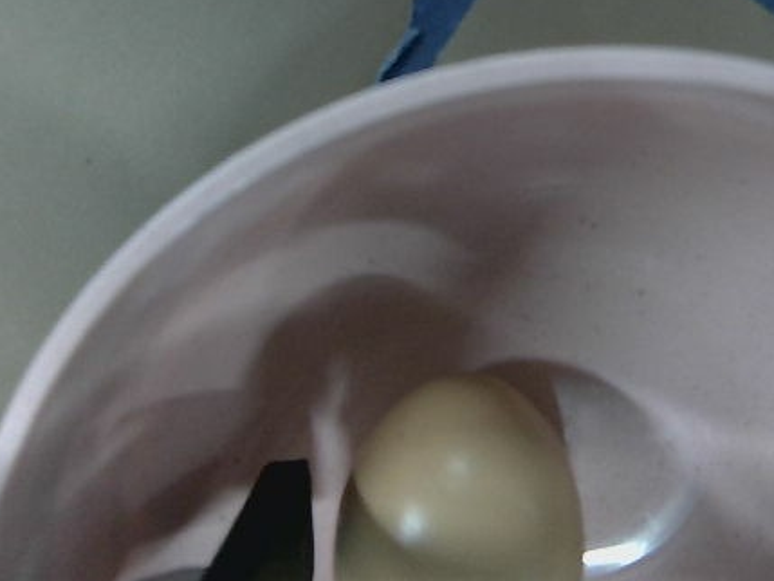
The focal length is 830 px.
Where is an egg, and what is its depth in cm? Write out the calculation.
Location: (460, 518)
Edges: (347, 491), (576, 491)
Apparent size = 576 - 347 = 229 px
Physical size ~ 3.9 cm
Distance from the camera = focal length * physical size / apparent size = 830 * 3.9 / 229 = 14.1 cm
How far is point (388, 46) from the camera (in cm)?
15.5
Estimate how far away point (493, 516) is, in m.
0.135
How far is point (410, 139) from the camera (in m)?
0.150
